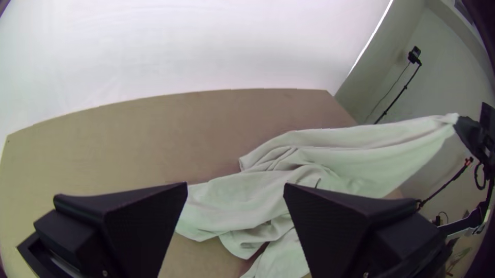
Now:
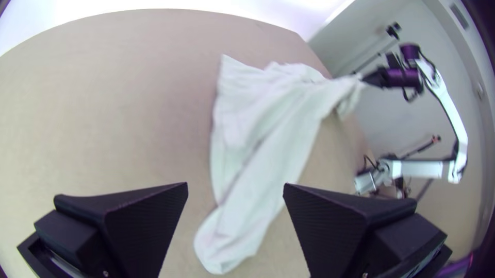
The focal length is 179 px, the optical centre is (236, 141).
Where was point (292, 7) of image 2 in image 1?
[317, 66]
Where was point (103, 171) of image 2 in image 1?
out of view
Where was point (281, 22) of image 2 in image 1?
[308, 84]
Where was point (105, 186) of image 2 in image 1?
out of view
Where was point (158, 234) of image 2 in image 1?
on the gripper
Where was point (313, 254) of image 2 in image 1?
on the gripper
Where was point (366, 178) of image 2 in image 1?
hidden
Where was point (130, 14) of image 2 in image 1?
[144, 107]
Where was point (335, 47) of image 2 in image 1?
[362, 91]
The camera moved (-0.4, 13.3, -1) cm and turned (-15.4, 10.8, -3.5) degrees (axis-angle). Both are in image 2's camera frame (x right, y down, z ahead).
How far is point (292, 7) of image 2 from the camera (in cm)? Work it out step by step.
Match in image 1: (317, 66)
Lens distortion: too large to triangulate
Depth ~ 58.6 cm
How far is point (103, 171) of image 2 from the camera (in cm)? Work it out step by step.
Match in image 1: out of view, so can't triangulate
Depth ~ 17.5 cm
